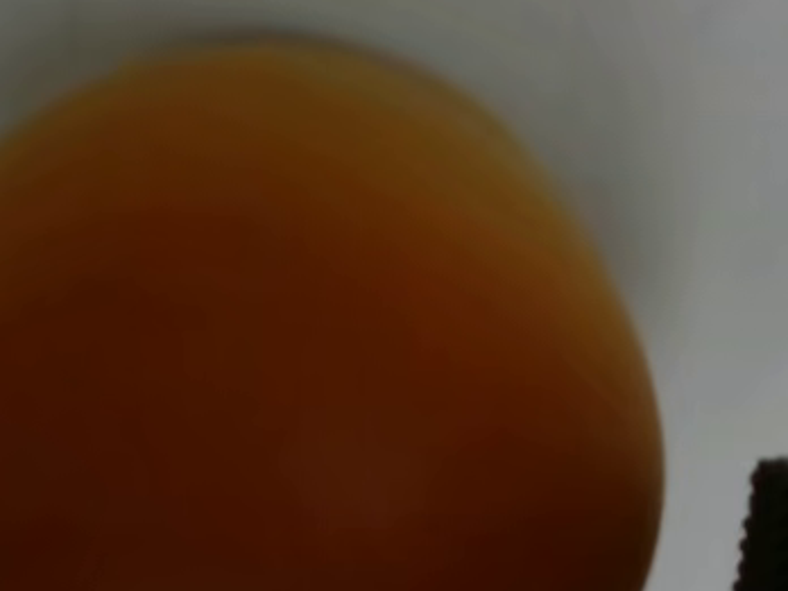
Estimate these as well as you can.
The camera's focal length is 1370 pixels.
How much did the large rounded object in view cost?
Can't tell from the photo
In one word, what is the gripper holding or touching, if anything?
Nothing
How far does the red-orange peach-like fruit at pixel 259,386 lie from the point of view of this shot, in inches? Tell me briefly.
Around 3.8 in.
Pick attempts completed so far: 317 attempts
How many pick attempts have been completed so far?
317 attempts
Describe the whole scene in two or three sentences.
A large, rounded, blurry object fills most of the view, deep reddish-brown in the middle and orange to yellowish towards its upper edge. Behind it is a plain pale grey surface with soft shading. A dark object with a bumpy edge pokes in at the lower right.
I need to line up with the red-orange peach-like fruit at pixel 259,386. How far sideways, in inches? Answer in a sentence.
My estimate is 0.2 in left.
